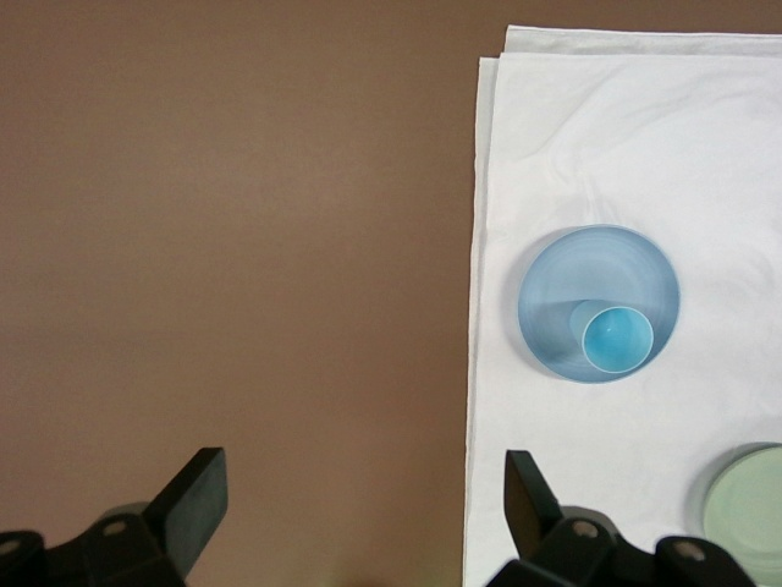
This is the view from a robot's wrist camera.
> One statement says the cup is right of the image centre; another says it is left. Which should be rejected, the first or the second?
the second
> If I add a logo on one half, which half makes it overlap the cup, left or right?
right
